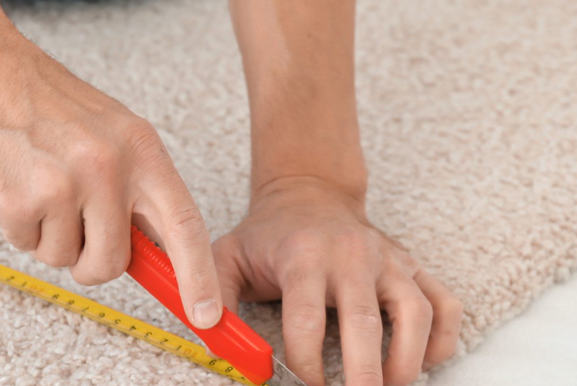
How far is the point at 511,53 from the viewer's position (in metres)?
1.37

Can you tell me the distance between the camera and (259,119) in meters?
1.01

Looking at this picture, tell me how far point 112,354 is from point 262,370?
0.15 metres

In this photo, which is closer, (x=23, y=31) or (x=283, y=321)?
(x=283, y=321)

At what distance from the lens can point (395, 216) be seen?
1.08 metres

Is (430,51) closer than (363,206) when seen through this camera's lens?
No

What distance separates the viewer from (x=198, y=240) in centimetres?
76

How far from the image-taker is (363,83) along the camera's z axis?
1317 millimetres

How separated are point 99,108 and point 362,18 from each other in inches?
28.7

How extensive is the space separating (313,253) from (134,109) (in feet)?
1.45

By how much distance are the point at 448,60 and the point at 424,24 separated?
0.33ft

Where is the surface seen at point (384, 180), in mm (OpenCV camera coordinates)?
(96, -13, 1141)

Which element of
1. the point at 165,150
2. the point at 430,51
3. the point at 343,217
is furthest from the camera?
the point at 430,51

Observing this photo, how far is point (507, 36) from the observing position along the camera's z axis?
1413mm

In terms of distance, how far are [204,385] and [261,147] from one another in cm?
23

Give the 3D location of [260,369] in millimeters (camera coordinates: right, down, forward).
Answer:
(-21, 129, 820)

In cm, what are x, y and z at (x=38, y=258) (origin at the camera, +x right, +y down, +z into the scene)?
(-18, 5, 81)

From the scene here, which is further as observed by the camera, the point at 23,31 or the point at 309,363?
the point at 23,31

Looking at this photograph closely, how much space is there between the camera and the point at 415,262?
0.93 metres

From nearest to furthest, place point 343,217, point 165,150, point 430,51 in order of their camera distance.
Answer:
point 165,150 < point 343,217 < point 430,51

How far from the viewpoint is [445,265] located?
40.1 inches

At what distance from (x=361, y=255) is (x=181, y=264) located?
0.60 ft

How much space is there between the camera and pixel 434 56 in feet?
4.50
